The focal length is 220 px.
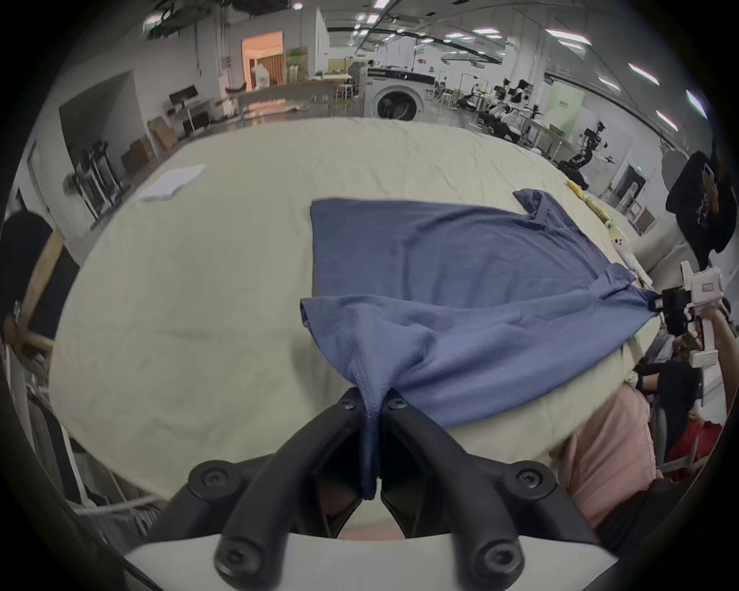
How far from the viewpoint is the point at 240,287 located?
234mm

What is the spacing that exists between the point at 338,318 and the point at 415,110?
2168mm

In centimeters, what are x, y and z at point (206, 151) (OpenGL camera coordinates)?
(-58.3, 51.7, -51.4)

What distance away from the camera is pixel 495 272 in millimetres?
276

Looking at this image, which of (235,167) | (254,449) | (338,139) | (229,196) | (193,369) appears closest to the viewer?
(254,449)

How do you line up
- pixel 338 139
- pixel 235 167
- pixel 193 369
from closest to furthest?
pixel 193 369
pixel 235 167
pixel 338 139

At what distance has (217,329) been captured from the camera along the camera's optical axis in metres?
0.202

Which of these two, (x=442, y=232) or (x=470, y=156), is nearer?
(x=442, y=232)

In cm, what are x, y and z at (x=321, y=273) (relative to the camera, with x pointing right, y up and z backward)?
(-5.9, 2.7, -25.5)

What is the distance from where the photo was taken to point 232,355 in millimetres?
190

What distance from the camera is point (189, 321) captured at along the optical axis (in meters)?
0.201

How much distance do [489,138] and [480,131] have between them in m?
4.210

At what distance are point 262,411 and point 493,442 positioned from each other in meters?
0.227

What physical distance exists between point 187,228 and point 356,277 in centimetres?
32.1

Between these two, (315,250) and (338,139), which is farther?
(338,139)

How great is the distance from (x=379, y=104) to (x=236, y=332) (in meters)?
2.084

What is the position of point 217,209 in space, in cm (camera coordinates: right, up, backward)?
(-27.9, 15.8, -31.4)

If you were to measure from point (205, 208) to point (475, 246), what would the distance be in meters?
0.482

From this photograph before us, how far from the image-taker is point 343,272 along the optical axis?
10.13 inches

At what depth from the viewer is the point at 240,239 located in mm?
277

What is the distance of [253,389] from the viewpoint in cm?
17.5

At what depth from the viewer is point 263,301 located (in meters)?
0.228

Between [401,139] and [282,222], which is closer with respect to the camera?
[282,222]
